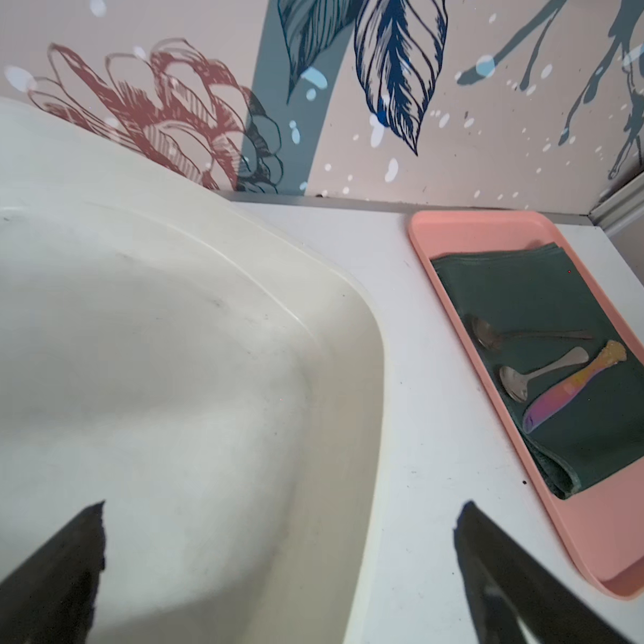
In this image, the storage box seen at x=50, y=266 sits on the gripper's left.
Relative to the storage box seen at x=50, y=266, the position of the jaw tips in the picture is lower.
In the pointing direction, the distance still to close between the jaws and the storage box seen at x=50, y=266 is 20.8 cm.
